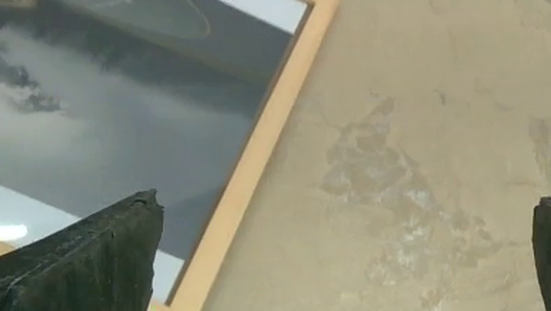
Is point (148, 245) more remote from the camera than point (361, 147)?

no

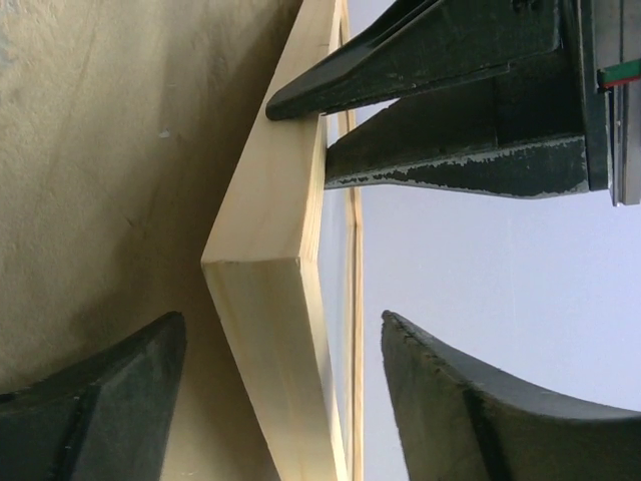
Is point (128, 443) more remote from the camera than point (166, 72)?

no

